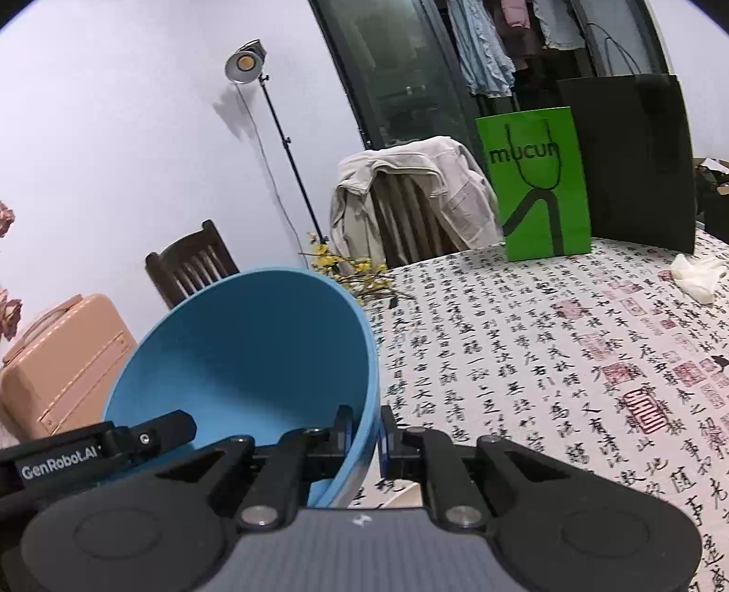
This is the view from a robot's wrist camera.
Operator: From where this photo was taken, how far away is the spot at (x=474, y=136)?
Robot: 1.880 meters
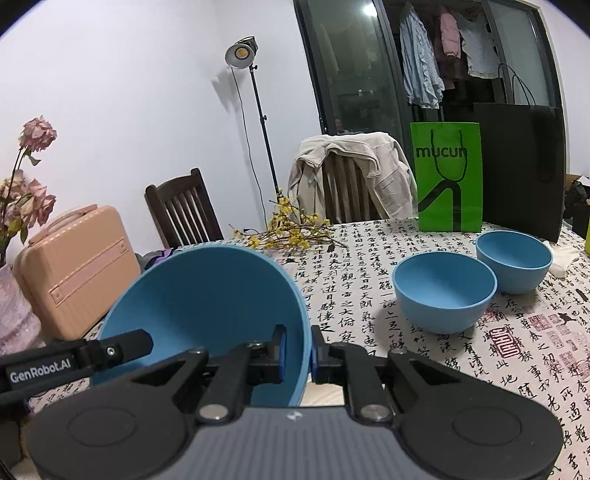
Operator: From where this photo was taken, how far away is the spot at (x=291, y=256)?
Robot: 0.659 meters
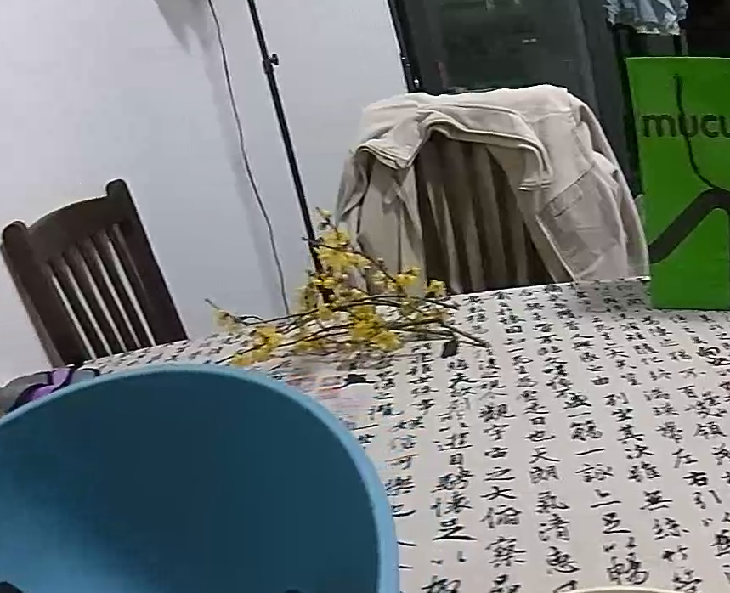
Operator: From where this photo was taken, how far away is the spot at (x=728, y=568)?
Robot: 0.289 meters
